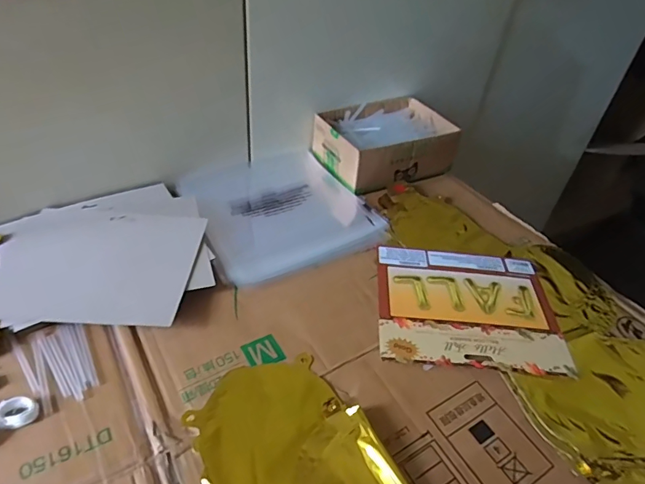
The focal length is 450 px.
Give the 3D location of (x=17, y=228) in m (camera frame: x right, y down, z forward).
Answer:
(-0.346, -0.015, 0.517)

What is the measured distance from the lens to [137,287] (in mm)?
473

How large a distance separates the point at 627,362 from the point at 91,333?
0.535 meters

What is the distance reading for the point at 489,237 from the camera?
601mm

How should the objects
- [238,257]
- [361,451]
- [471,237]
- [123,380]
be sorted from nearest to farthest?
[361,451] → [123,380] → [238,257] → [471,237]

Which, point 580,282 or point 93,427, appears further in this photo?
point 580,282

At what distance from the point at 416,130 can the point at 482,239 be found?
0.204 metres

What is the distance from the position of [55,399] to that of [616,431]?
0.492 m

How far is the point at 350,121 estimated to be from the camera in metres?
0.695

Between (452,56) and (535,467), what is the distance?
65.6 centimetres

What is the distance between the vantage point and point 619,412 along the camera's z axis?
1.366 ft

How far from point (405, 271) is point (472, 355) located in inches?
4.82

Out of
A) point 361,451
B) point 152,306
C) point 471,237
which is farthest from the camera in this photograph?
point 471,237

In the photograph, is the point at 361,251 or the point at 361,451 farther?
the point at 361,251

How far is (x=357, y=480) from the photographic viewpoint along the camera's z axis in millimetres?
347

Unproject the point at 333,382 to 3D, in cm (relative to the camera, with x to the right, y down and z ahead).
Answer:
(1.0, 13.0, 41.5)

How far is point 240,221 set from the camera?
22.72 inches

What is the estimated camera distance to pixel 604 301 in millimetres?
533

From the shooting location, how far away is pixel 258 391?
0.403 m

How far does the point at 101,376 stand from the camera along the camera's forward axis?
1.327 ft

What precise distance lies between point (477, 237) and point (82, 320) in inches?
18.84

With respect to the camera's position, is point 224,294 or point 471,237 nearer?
point 224,294

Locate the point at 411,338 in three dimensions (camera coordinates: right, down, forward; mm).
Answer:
(91, 98, 457)
